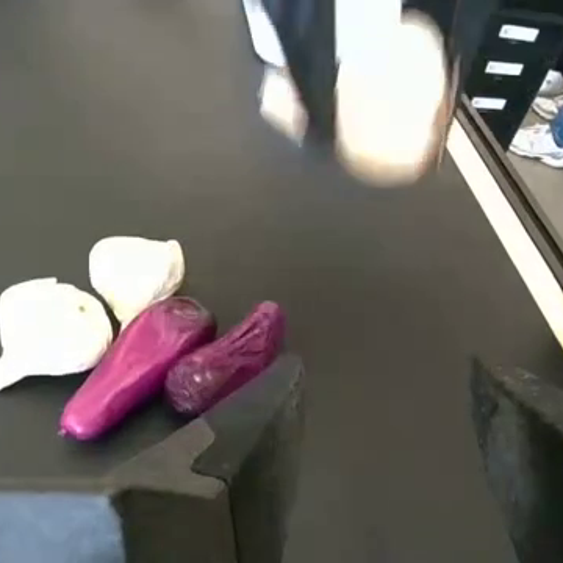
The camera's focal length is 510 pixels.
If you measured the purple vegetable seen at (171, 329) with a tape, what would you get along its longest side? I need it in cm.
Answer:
About 5.5 centimetres.
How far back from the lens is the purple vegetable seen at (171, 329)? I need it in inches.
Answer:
Looks like 6.5 inches.
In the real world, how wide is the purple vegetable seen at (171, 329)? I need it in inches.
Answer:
Roughly 0.8 inches.
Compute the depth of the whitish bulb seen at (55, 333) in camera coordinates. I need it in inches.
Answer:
About 6.2 inches.
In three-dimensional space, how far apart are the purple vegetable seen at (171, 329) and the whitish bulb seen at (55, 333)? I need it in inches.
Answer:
Roughly 1.4 inches.
